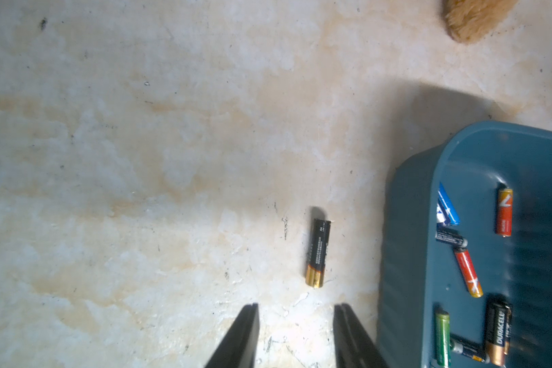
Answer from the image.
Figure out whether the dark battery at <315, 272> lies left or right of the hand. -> Right.
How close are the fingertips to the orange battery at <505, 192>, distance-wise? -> Around 23.8 centimetres.
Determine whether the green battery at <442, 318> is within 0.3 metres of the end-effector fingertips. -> Yep.
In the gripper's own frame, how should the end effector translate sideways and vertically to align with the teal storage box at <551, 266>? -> Right: 22.1 centimetres / down: 6.2 centimetres.
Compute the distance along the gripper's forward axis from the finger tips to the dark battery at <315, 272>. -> Around 6.6 centimetres.
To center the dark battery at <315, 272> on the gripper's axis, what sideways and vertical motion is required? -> Right: 1.1 centimetres / down: 4.6 centimetres.
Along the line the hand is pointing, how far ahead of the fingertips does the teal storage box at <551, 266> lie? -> Around 8.7 centimetres.
